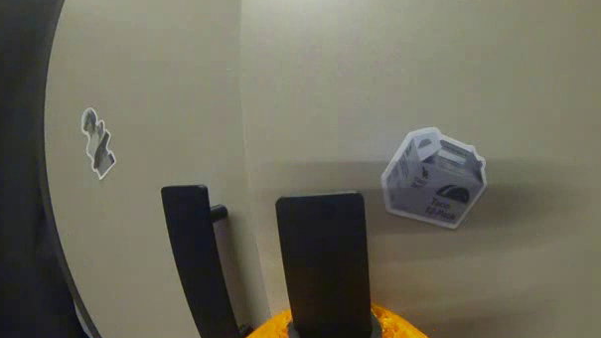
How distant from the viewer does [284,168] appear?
16.6 centimetres

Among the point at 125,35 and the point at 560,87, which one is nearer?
the point at 560,87

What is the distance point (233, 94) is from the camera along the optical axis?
0.593 ft

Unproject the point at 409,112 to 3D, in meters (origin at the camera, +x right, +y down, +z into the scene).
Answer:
(0.054, -0.032, 0.149)

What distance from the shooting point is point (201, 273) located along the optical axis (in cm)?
15.0

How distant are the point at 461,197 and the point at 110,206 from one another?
245 millimetres

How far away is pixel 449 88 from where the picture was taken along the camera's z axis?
143mm

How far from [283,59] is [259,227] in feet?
0.346

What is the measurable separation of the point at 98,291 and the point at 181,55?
0.252 metres

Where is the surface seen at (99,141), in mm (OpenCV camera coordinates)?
(-162, -25, 219)

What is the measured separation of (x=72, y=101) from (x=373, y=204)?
27.2 cm

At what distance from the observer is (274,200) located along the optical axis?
0.167m

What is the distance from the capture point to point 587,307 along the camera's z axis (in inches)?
4.72

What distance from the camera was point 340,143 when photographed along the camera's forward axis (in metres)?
0.158

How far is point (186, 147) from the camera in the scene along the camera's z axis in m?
0.193

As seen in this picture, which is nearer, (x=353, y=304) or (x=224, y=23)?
(x=353, y=304)

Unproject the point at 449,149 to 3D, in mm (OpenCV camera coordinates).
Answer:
(73, -11, 144)

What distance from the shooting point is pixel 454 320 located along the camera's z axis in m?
0.144

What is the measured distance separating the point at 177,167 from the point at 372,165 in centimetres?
12.3

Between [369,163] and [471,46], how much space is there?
9.1 centimetres

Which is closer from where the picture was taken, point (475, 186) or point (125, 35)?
point (475, 186)
